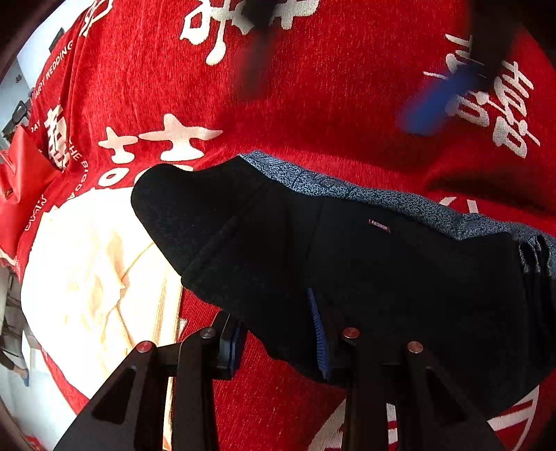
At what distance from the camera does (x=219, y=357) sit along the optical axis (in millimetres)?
71

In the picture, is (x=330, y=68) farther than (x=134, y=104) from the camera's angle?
No

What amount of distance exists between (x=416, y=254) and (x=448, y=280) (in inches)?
1.47

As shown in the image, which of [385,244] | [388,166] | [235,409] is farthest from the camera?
[388,166]

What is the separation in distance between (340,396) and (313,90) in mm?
281

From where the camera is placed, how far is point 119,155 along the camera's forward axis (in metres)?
0.35

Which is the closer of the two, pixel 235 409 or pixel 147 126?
pixel 235 409

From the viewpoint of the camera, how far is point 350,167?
0.818ft

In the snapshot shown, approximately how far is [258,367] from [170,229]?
0.357ft

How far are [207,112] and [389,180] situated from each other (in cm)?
25.6

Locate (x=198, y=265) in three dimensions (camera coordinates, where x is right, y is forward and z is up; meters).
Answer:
(-0.036, 0.089, -0.014)

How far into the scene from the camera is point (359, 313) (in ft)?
0.40

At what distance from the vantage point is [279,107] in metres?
0.22

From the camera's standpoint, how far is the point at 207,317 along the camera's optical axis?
15.4 centimetres

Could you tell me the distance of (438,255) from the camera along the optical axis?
0.14 meters

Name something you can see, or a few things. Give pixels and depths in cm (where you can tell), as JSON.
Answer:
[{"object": "cream cloth", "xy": [87, 264]}, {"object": "black pants", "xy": [382, 264], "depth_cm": 14.3}, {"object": "red blanket", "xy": [348, 104], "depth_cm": 19.6}]

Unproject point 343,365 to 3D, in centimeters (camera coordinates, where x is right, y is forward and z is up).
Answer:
(2.4, 6.6, -4.8)

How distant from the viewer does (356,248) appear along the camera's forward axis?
15.2 cm
